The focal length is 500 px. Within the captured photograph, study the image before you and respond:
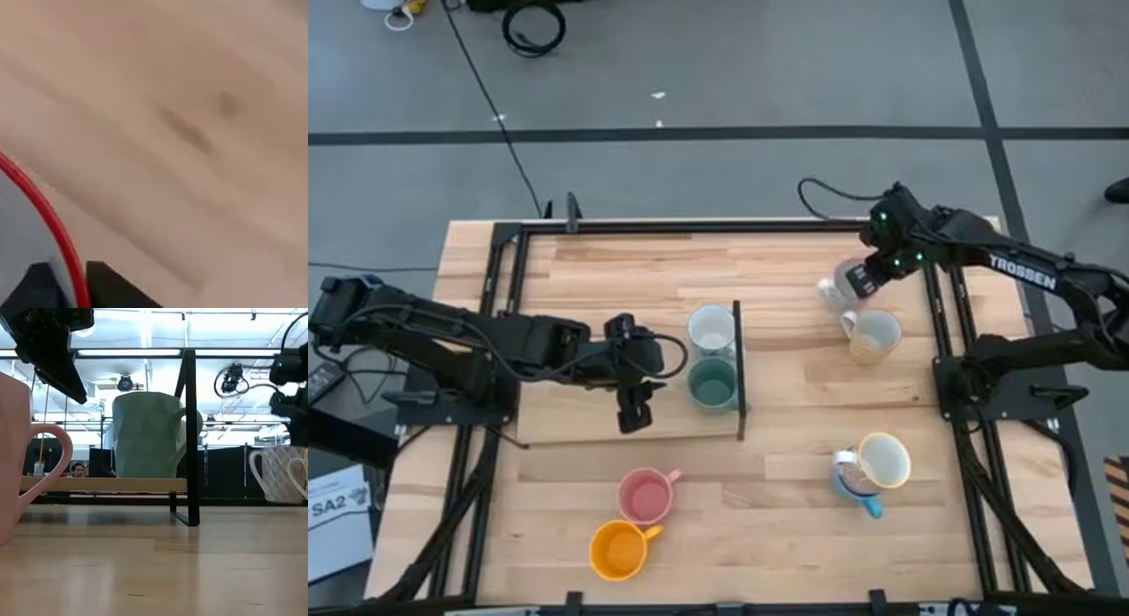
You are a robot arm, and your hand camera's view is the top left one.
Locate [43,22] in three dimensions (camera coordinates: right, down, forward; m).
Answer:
(-0.049, -0.058, 0.217)

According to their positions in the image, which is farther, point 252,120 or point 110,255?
point 252,120

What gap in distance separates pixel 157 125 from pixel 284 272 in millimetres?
81

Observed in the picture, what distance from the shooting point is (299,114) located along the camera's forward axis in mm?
233

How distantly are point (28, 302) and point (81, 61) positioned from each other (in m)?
0.154

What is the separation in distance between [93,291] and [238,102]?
0.154m

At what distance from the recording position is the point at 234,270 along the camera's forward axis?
0.716 ft

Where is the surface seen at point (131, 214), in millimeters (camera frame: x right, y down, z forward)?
(-10, 26, 213)

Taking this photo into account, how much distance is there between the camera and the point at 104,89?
21.8 centimetres

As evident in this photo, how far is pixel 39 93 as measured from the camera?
21.2 cm

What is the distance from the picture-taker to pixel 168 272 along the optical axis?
0.213 meters

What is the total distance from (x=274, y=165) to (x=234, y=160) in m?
0.017

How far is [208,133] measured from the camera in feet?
0.736

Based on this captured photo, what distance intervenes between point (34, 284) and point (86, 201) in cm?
12.3

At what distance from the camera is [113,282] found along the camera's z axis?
0.304 feet

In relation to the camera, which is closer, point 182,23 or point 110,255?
point 110,255

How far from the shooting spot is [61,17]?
219mm

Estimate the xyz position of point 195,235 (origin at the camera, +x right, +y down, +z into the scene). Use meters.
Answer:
(0.017, 0.035, 0.217)

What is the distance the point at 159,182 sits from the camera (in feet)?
0.713

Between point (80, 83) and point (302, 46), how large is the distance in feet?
0.316
